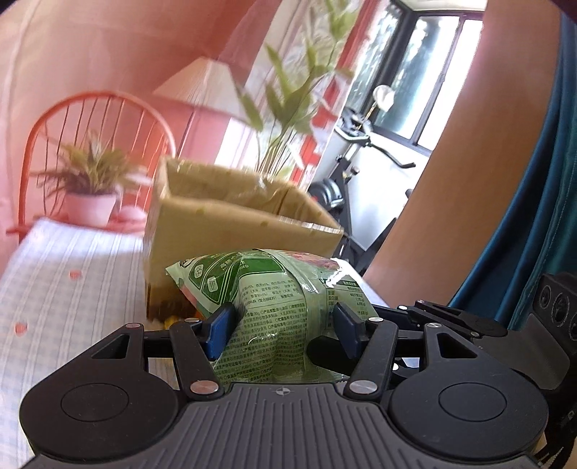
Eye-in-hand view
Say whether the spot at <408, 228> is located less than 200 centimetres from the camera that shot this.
yes
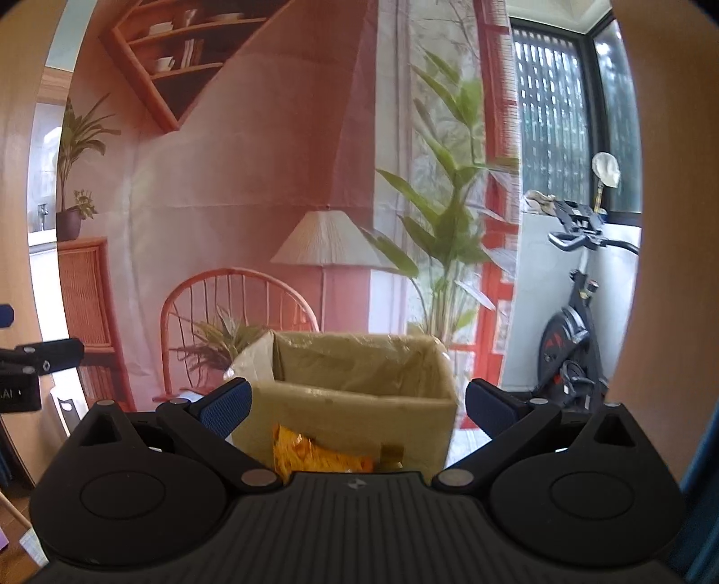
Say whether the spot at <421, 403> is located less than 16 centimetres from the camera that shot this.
no
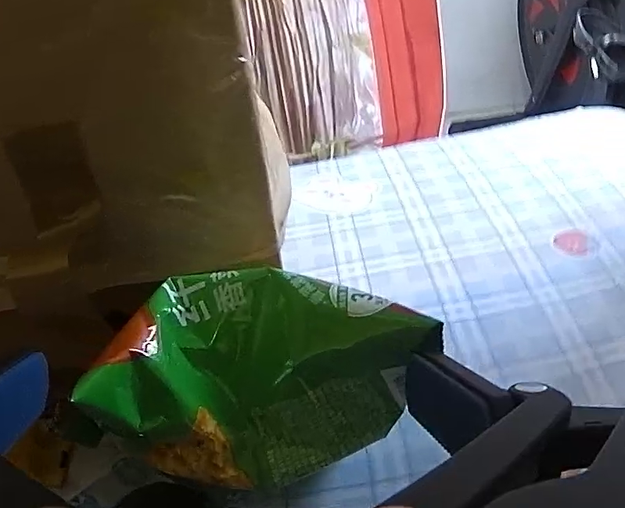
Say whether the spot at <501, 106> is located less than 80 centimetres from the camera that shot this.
no
